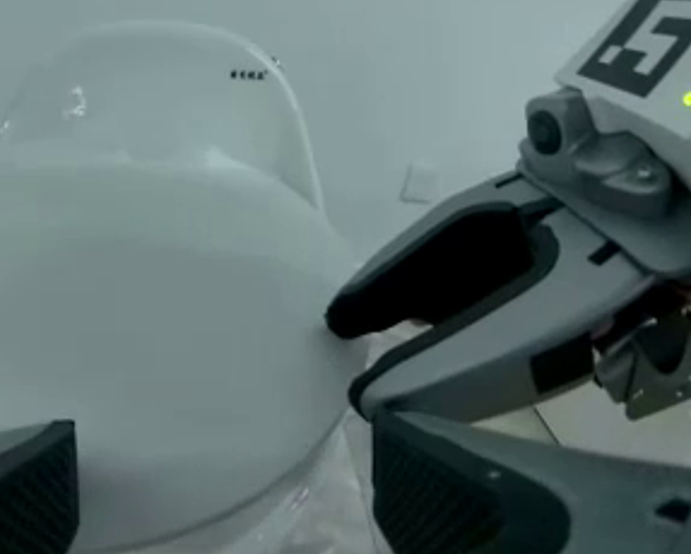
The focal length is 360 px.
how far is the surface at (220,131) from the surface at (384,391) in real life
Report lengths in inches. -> 17.1 inches
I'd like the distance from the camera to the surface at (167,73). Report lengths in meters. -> 0.391 meters
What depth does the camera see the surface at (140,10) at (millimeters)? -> 534 millimeters
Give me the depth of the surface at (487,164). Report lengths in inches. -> 38.8 inches
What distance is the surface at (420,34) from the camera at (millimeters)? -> 742 millimeters
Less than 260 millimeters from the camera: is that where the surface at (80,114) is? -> no
